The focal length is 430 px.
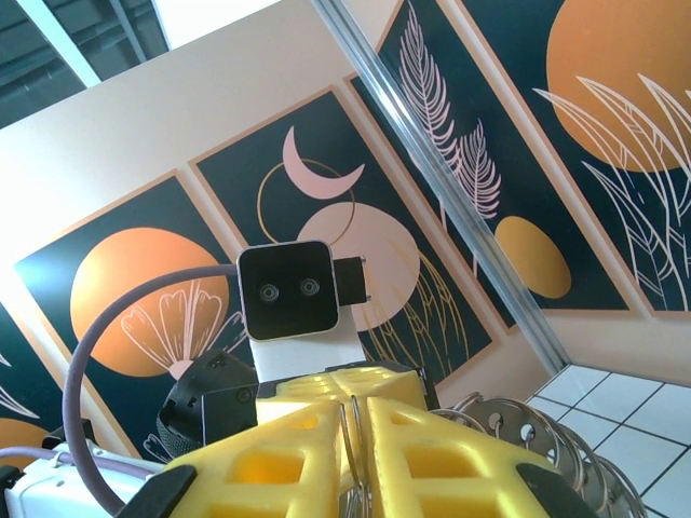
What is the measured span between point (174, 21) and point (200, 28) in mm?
442

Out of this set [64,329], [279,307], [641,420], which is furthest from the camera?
[64,329]

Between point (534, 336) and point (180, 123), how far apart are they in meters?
0.811

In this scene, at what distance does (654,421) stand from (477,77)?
55.5 cm

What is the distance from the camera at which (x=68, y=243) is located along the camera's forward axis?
724 mm

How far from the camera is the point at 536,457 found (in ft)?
0.216

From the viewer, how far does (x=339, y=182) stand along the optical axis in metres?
0.841

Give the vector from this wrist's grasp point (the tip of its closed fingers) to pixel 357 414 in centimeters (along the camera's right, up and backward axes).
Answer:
(0.1, 0.0, -0.4)

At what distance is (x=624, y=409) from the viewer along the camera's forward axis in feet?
2.086

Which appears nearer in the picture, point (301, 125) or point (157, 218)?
point (157, 218)

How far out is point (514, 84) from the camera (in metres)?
0.601

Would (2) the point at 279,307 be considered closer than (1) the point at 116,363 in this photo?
Yes

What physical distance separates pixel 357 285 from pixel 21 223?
75.4cm

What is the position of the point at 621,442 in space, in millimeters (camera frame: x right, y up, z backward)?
(382, -248, -584)

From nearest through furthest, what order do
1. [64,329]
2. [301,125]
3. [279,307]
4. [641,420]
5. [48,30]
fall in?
[279,307] → [641,420] → [64,329] → [301,125] → [48,30]

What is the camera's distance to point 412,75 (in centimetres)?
78.5

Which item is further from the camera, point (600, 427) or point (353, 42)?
point (353, 42)

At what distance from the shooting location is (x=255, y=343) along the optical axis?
0.613ft

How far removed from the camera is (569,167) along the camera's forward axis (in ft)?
1.966

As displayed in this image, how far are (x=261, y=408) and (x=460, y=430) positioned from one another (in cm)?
6.5

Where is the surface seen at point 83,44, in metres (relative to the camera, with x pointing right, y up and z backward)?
(-1.442, 1.206, -2.328)

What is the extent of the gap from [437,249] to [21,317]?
2.480 ft

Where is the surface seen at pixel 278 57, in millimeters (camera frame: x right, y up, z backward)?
(-132, 403, -831)

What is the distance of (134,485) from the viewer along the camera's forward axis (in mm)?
307

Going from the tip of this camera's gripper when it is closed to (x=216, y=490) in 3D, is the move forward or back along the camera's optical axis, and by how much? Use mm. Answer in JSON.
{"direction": "back", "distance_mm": 35}

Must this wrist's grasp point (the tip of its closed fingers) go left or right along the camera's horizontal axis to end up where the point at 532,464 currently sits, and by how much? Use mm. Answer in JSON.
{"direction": "right", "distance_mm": 26}

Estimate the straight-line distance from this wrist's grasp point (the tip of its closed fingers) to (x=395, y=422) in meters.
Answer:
0.017
